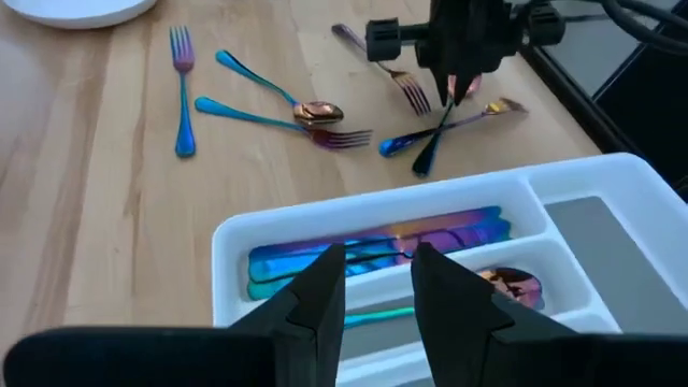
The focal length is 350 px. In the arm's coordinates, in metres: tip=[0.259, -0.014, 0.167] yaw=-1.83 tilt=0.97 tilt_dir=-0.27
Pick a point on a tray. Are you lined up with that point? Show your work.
Tray: at (602, 177)
Spot straight below the gripper: (356, 359)
Offset right in the image ≈ 0.241 m
Offset up in the image ≈ 0.159 m
Image right, in the arm's axes = (cos(yaw), sin(yaw)) = (cos(-1.83), sin(-1.83)) = (-0.256, -0.967)
Image up, in the arm's axes = (-sin(yaw), cos(yaw)) = (0.967, -0.256)
Move = offset right * image right + offset up * image up = 0.241 * (-0.256, -0.967) + 0.159 * (0.967, -0.256) = (0.092, -0.274) m
Goal = tip + move = (0.259, -0.014) + (0.092, -0.274) = (0.351, -0.288) m
Length of the move = sqrt(0.092^2 + (-0.274)^2) = 0.289 m
Lined up (within 0.02 m)? 0.289 >= 0.02, so no
